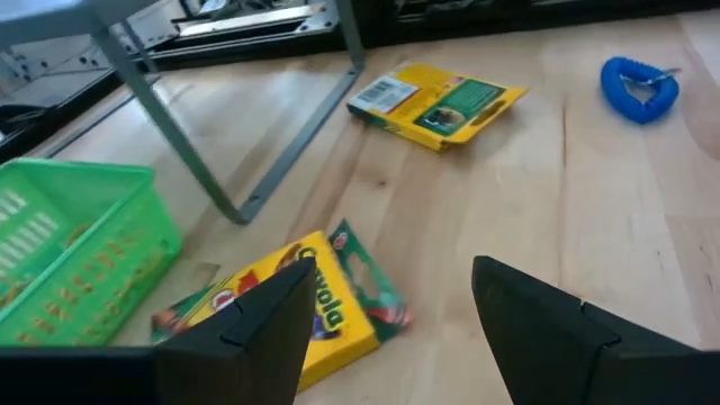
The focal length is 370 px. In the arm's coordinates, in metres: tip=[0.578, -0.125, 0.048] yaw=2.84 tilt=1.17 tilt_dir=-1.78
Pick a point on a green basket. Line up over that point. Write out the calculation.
Green basket: pixel (91, 242)
Where the gripper would land: (420, 354)
Offset right in the picture ≈ -0.144 m
Offset up in the picture ≈ 0.045 m
Picture right, in the arm's axes = (cos(yaw), sin(yaw)) = (cos(2.84), sin(2.84)) = (-0.955, 0.297)
Picture up, in the arm's axes = (-sin(yaw), cos(yaw)) = (-0.297, -0.955)
Move = offset right · picture right + offset up · picture up = -0.144 · (-0.955, 0.297) + 0.045 · (-0.297, -0.955) = (0.124, -0.086) m
Goal = tip + move = (0.578, -0.125) + (0.124, -0.086) = (0.702, -0.211) m
Distance to move = √(0.124² + (-0.086)²) = 0.151 m
Lined up to begin with (within 0.02 m)? 0.151 ≥ 0.02, so no
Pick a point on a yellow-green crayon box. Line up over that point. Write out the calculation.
Yellow-green crayon box: pixel (431, 105)
Where the gripper would land: (420, 354)
Offset right in the picture ≈ 0.028 m
Offset up in the picture ≈ 0.172 m
Picture right, in the arm's axes = (cos(yaw), sin(yaw)) = (cos(2.84), sin(2.84)) = (-0.955, 0.297)
Picture up, in the arm's axes = (-sin(yaw), cos(yaw)) = (-0.297, -0.955)
Move = offset right · picture right + offset up · picture up = 0.028 · (-0.955, 0.297) + 0.172 · (-0.297, -0.955) = (-0.078, -0.156) m
Goal = tip + move = (0.578, -0.125) + (-0.078, -0.156) = (0.500, -0.281) m
Distance to move = √((-0.078)² + (-0.156)²) = 0.174 m
Lined up to begin with (within 0.02 m)? 0.174 ≥ 0.02, so no
